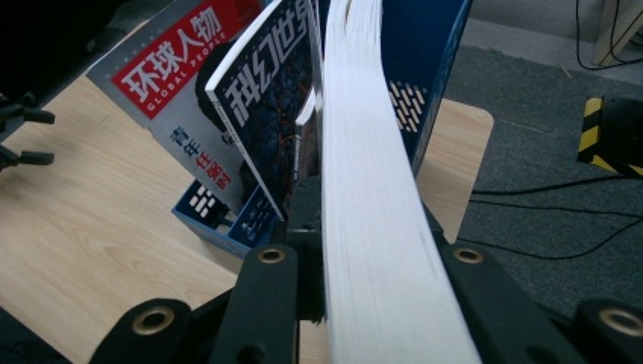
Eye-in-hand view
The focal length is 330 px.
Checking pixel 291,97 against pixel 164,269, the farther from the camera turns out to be pixel 164,269.
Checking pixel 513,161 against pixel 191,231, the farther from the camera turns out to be pixel 513,161.
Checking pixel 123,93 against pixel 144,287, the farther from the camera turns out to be pixel 144,287.
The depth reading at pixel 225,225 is 48.7 cm.
